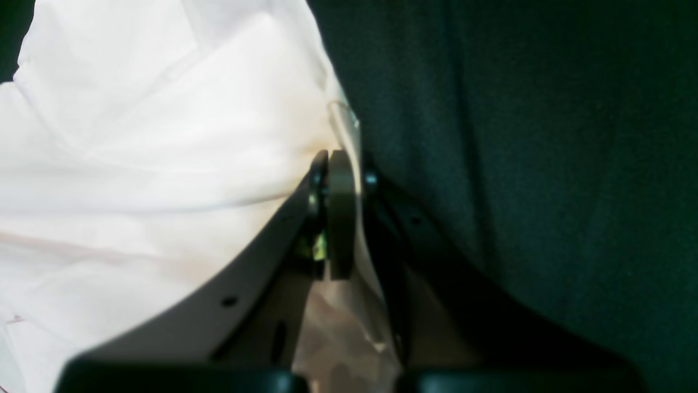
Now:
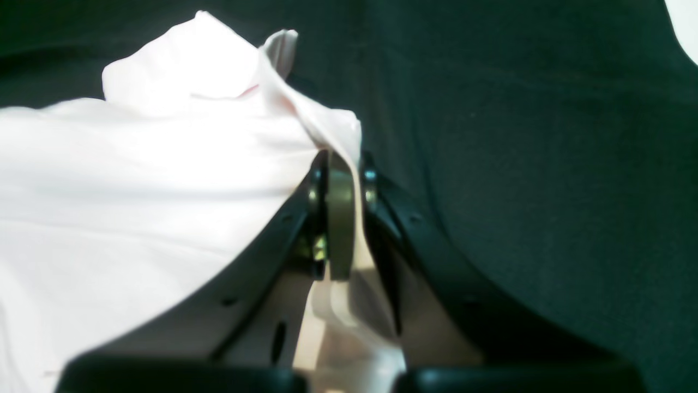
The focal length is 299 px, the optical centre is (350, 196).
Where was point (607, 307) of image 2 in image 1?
[671, 255]
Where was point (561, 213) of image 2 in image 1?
[636, 136]
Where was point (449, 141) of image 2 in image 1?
[495, 30]
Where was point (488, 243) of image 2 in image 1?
[533, 173]
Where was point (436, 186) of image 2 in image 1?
[471, 95]
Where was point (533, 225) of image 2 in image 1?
[595, 151]
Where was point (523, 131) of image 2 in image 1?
[601, 17]
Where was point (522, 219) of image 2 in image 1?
[582, 143]
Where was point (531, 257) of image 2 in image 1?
[587, 192]
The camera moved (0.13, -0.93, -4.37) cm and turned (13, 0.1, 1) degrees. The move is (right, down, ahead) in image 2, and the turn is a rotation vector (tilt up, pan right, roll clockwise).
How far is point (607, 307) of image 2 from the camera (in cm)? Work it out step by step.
Same point in image 1: (671, 255)
Lens distortion: too large to triangulate
Depth ≈ 17.1 cm
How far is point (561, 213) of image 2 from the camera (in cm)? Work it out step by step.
Same point in image 1: (636, 136)
Lens distortion: small
Corrected for the turn = (636, 136) rotated by (-13, -0.1, -1) degrees = (629, 200)
Parallax in x = 629 - 561 = 68 px
Pixels from centre = 629 - 350 = 279 px
Depth = (focal length · move right - pixels from centre · move ahead) / parallax = (299 · 0.13 - 279 · (-4.37)) / 68 = (38.87 - (-1219.23)) / 68 = 1258.1 / 68 = 18.5 cm
